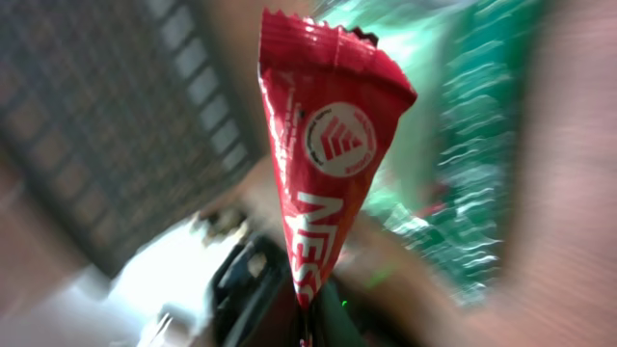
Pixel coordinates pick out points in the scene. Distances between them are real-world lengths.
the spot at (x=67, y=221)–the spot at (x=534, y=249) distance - 0.430 m
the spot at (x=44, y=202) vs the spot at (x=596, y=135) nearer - the spot at (x=596, y=135)
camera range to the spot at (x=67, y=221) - 0.347 m
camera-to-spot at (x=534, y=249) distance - 0.165 m
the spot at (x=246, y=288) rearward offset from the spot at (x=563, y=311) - 0.226 m
